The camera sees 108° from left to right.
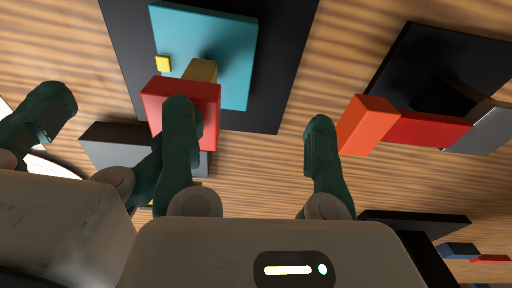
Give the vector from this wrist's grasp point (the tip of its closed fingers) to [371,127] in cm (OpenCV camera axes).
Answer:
(11.1, 0.1, 5.6)

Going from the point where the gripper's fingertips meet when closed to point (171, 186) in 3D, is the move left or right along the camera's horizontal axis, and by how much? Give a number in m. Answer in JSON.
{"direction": "left", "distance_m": 0.029}

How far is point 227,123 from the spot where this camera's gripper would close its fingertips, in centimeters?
20.7

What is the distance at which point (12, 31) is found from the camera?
233 millimetres

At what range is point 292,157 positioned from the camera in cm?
40.9

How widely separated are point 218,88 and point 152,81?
0.047 m

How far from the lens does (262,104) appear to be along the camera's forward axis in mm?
298

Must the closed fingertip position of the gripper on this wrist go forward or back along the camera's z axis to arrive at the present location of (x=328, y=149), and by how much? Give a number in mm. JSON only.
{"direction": "back", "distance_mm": 19}

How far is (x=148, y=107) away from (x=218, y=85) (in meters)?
0.053

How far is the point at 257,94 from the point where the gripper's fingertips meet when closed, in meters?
0.174

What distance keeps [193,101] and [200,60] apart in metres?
0.099

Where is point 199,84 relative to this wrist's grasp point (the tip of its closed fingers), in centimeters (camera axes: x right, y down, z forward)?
(-4.1, -2.9, 2.3)

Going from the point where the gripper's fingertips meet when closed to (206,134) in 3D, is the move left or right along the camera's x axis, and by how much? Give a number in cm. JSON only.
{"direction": "left", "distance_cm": 3.8}

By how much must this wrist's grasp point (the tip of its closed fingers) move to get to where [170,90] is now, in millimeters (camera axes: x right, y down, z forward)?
(-58, -21, 10)

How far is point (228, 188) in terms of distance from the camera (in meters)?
0.486

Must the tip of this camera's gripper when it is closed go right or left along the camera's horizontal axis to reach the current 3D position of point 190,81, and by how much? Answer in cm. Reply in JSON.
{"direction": "left", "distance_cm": 4.9}

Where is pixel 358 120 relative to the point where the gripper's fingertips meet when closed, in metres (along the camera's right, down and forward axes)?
(0.098, -0.006, 0.054)

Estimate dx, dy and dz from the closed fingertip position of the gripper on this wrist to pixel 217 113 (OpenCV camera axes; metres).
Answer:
(-0.027, -0.006, 0.019)

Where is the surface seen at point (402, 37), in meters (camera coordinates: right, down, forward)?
(0.186, -0.135, 0.239)

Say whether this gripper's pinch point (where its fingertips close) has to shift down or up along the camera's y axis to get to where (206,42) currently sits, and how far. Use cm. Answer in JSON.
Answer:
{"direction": "up", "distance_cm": 9.5}
